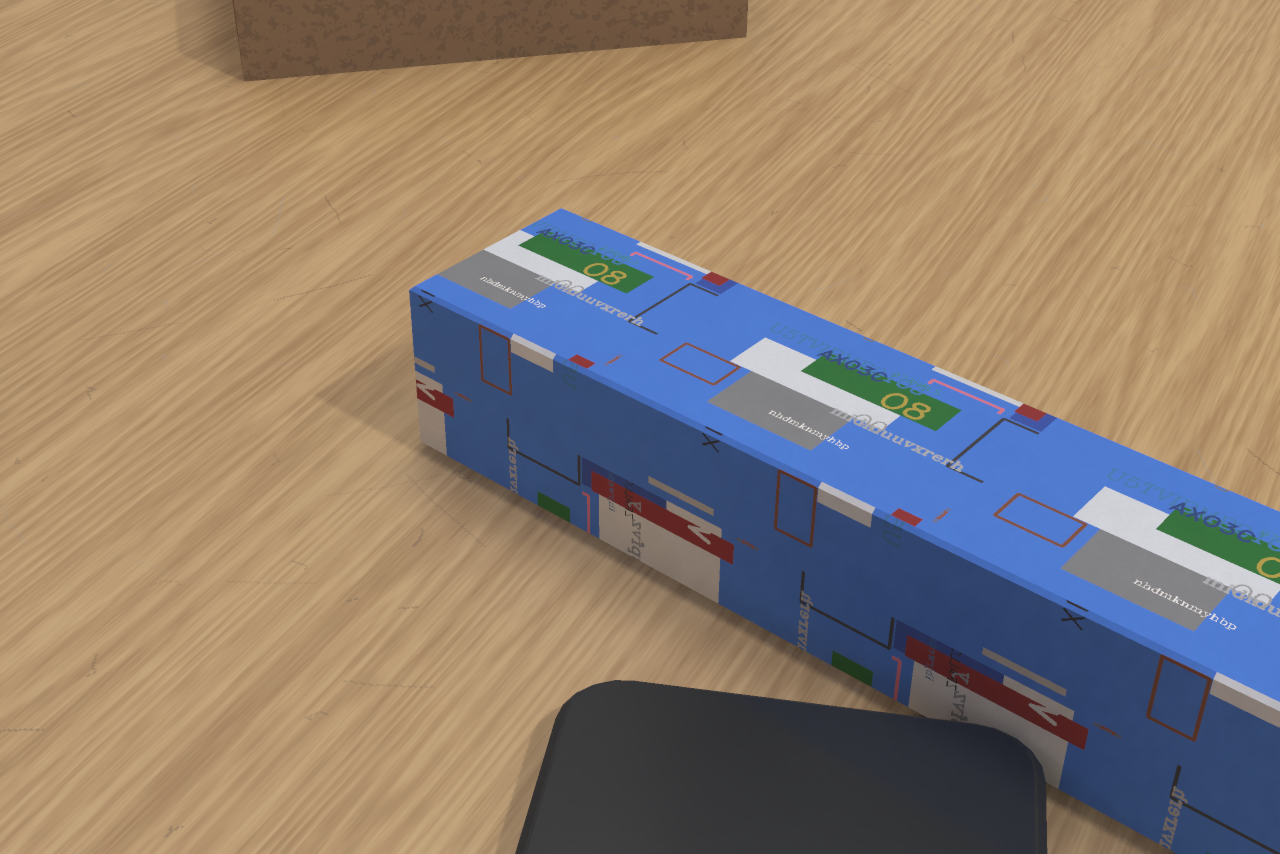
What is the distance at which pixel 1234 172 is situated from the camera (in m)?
0.452

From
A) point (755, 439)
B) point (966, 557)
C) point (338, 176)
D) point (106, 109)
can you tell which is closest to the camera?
point (966, 557)

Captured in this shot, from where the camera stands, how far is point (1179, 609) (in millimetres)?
259

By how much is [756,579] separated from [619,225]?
146 millimetres

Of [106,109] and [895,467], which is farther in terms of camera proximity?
[106,109]

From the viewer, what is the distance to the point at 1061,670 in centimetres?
26.6

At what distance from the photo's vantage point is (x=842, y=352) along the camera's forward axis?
0.314m

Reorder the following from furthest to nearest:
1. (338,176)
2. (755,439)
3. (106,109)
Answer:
1. (106,109)
2. (338,176)
3. (755,439)

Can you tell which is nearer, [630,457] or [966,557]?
[966,557]

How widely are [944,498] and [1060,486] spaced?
0.063ft

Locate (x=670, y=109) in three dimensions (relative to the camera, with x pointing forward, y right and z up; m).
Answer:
(0.479, 0.008, 0.085)

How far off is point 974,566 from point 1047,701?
0.94 inches

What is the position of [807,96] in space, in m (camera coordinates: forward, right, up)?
(0.487, 0.046, 0.090)

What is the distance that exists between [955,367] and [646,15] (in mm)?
180

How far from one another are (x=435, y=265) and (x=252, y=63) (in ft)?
0.383

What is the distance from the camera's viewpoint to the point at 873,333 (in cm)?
38.8

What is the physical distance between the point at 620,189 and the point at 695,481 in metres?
0.156

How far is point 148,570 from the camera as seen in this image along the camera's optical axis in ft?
1.050

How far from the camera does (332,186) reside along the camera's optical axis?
1.447 feet

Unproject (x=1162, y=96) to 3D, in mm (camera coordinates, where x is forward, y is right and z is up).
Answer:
(489, 143, 91)

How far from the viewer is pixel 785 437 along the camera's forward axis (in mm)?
293

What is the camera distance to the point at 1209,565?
26.7cm

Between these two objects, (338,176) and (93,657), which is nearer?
(93,657)
